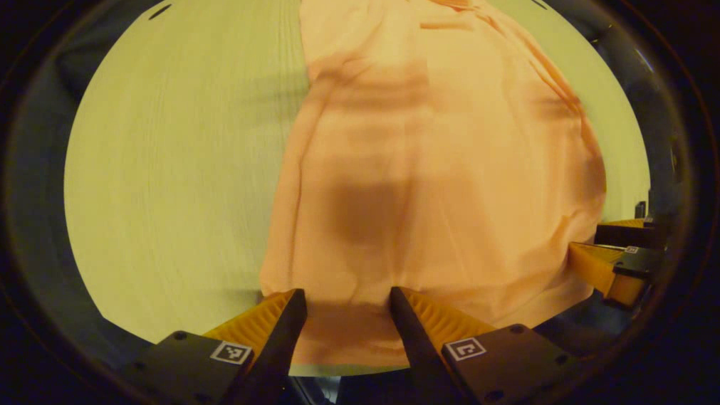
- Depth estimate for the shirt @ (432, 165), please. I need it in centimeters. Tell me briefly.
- Seen from the camera, the shirt @ (432, 165) lies at a depth of 15.0 cm.
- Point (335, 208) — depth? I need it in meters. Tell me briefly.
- Seen from the camera, point (335, 208) lies at a depth of 0.151 m.
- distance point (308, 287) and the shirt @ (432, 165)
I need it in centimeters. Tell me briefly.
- A string stretched from point (308, 287) to the shirt @ (432, 165) would measure 13.2 cm.
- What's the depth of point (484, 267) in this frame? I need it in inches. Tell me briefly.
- Point (484, 267) sits 5.9 in from the camera.
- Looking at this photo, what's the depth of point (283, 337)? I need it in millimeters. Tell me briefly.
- In this image, the depth of point (283, 337) is roughly 87 mm.
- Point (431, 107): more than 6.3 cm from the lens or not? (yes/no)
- yes
